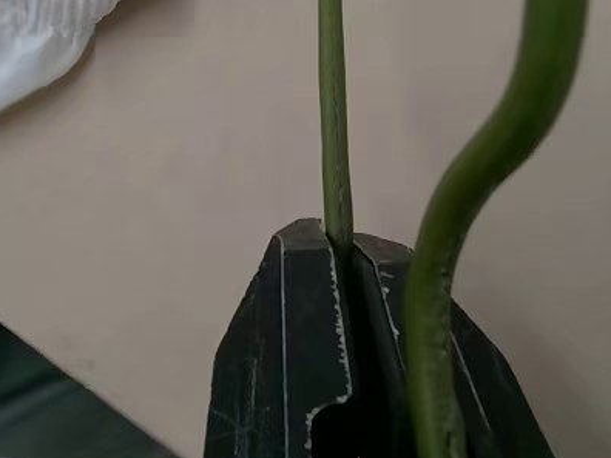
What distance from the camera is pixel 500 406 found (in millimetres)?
62

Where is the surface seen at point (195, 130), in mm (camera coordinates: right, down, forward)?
(-34, -30, 184)

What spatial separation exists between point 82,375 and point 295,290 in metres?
0.134

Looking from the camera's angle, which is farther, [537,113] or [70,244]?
[70,244]

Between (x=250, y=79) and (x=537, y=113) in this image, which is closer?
(x=537, y=113)

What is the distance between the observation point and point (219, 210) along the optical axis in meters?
0.180

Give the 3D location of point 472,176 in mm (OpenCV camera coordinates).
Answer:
(17, -5, 63)

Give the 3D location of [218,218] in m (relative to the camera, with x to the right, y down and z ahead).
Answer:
(-0.026, -0.003, 0.180)

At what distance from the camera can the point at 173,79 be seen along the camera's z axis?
0.188 metres

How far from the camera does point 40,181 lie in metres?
0.193

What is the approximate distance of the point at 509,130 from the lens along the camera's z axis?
64 mm

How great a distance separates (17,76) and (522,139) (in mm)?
170

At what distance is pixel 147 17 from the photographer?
0.195m

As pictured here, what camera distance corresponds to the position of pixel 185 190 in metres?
0.183

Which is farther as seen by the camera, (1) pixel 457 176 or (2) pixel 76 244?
(2) pixel 76 244

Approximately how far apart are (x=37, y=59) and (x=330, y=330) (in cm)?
16.2

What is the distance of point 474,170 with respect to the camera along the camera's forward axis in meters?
0.063

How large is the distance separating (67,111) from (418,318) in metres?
0.166

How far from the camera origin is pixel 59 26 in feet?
0.602

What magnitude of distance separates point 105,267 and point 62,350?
0.093 feet

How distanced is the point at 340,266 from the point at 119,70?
0.480ft
